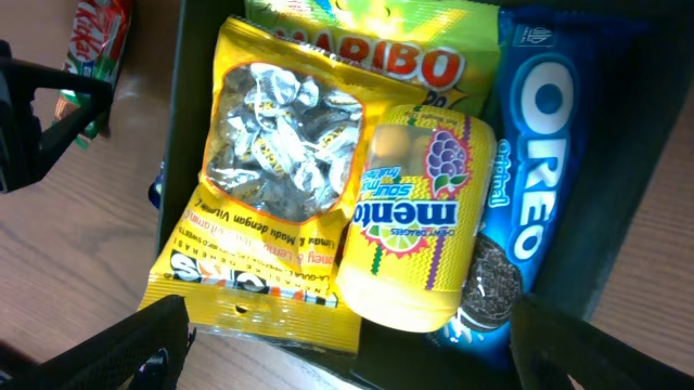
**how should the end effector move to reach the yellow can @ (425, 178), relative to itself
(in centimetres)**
right by 3.2, up by 1.9 and forward by 5.7

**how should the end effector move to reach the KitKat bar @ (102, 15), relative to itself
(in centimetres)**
left by 17.6, up by 8.4 and forward by 20.9

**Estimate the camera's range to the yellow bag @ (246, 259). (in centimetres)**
16.6

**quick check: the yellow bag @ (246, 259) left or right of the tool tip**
left

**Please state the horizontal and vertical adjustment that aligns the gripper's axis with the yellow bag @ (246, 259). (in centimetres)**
left by 4.6 and down by 2.6

